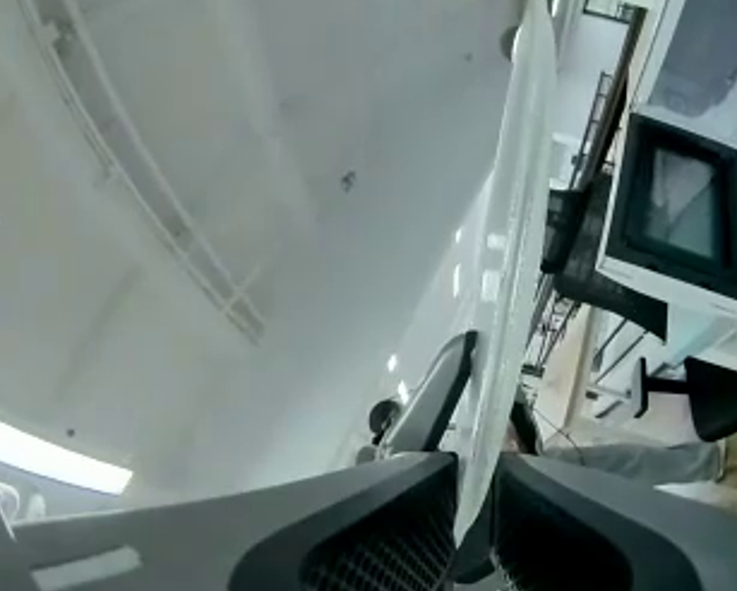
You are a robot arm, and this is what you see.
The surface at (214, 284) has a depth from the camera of 3.08 m.
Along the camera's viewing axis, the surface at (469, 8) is 3.96 m out.
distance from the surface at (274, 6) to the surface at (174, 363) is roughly 2.88 m
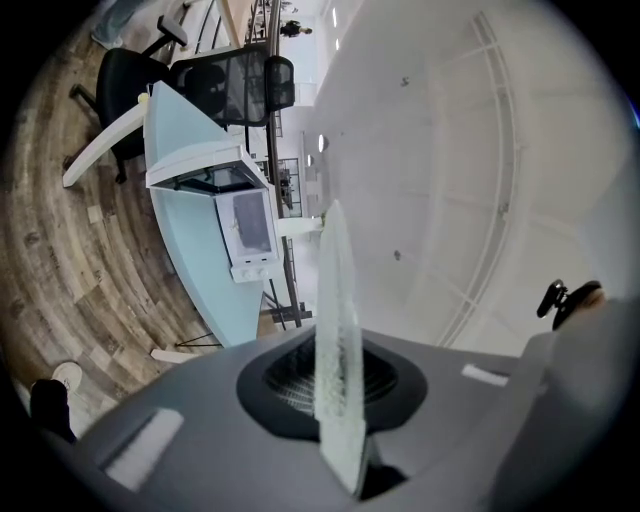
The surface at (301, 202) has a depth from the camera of 7.31 m.
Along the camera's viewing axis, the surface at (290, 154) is 6.16 m out.
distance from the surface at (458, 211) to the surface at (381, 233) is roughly 1.98 m
